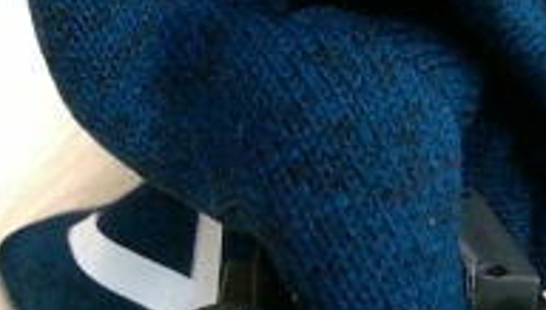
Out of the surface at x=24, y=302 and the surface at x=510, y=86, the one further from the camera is the surface at x=24, y=302.
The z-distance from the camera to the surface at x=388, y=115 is 7.8 cm.
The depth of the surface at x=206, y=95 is 8.7 cm.
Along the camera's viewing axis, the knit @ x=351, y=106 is 7.8 cm out.
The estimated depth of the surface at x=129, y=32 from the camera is 9.3 cm.
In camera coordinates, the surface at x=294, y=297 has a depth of 7.6 cm.
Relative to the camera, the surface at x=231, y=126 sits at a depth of 8.4 cm.
